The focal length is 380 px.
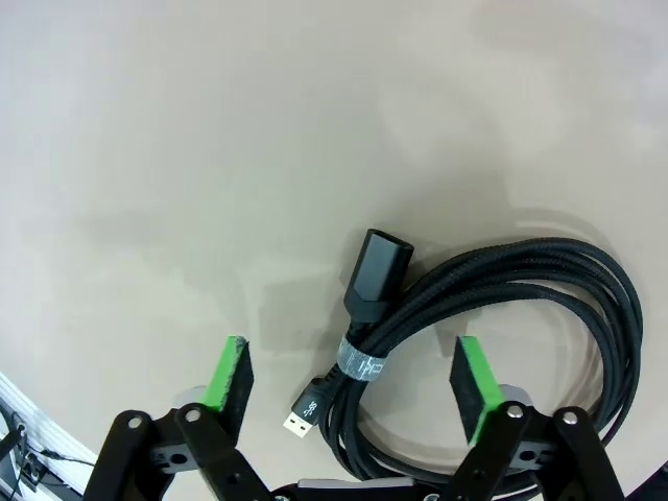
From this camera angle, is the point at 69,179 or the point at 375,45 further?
the point at 69,179

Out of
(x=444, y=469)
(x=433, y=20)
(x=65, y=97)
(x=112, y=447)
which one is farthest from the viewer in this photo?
(x=444, y=469)

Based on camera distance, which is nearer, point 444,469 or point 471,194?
point 471,194

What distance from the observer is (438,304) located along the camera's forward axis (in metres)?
0.131

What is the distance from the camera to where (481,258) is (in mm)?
125

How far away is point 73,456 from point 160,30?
709 mm

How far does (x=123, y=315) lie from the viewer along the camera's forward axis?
0.172m

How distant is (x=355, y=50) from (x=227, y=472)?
0.437ft

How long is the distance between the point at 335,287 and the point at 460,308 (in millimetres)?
50

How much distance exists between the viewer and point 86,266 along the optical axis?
16.6 cm

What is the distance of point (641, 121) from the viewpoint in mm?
109

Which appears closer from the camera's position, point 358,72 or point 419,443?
point 358,72

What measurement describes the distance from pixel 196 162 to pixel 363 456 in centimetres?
14.9

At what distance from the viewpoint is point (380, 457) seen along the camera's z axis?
6.73 inches

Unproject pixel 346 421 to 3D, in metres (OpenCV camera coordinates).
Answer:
(0.005, 0.069, 0.151)

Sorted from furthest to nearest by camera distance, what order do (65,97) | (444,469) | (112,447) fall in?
(444,469) > (65,97) > (112,447)

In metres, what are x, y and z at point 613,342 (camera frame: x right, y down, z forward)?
(0.120, 0.036, 0.129)

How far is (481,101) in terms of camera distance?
4.68 inches

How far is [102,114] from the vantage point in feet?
0.451

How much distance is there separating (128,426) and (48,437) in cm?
68.9

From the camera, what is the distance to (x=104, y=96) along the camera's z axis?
0.441ft

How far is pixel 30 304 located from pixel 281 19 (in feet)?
0.720

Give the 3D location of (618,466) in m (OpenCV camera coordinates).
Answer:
(0.185, 0.135, 0.170)
